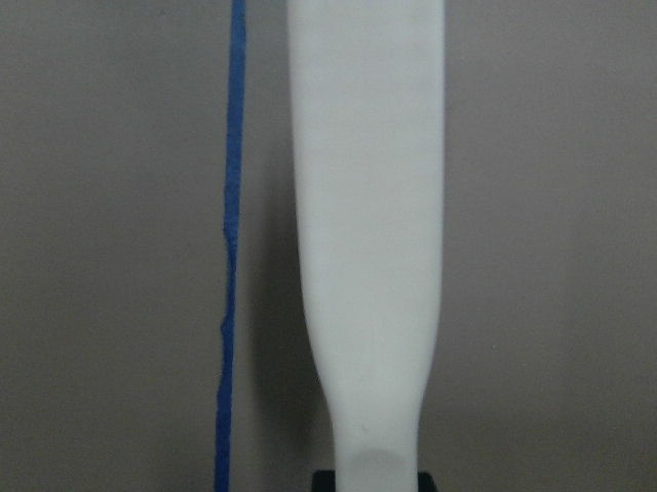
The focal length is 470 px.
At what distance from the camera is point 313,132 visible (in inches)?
4.63

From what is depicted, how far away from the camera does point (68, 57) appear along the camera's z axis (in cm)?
28.3

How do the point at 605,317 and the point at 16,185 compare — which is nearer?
the point at 16,185

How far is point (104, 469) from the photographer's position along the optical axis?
0.317 metres

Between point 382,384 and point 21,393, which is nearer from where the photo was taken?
point 382,384

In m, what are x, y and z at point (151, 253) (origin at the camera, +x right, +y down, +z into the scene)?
(-0.113, 0.006, 0.301)

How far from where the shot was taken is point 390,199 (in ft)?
0.389

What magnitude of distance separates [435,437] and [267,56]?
0.898 ft

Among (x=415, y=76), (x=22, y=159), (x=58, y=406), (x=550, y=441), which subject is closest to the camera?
(x=415, y=76)

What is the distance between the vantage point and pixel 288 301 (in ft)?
1.015

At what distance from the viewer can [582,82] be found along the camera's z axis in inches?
11.85

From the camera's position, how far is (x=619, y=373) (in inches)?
12.95

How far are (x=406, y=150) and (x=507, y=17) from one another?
230 mm

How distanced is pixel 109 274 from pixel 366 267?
0.770ft

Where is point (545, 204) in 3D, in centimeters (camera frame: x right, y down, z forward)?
(14.1, -2.6, 31.0)

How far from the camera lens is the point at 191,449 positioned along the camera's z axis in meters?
0.318

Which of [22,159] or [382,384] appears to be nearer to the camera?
[382,384]

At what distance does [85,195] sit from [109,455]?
0.568 feet

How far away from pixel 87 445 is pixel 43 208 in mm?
158

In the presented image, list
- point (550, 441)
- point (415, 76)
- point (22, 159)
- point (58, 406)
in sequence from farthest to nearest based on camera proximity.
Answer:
point (550, 441), point (58, 406), point (22, 159), point (415, 76)

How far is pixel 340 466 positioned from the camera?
130 mm

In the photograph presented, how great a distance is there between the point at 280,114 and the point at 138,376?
193 millimetres

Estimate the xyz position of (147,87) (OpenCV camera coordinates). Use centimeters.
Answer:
(-11.0, -9.5, 28.7)
